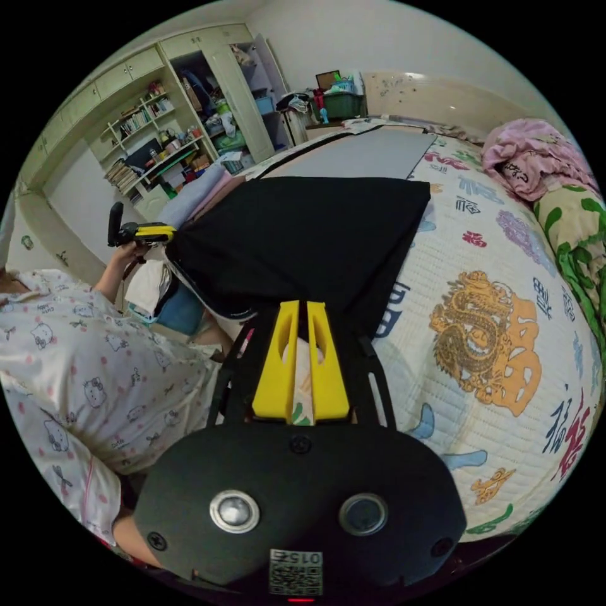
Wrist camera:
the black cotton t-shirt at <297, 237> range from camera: 28.6 centimetres
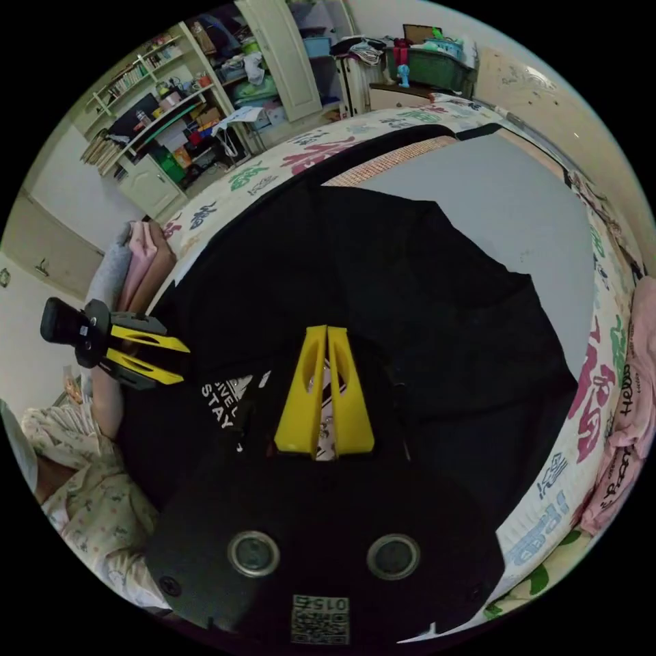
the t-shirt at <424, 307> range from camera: 16.9 centimetres
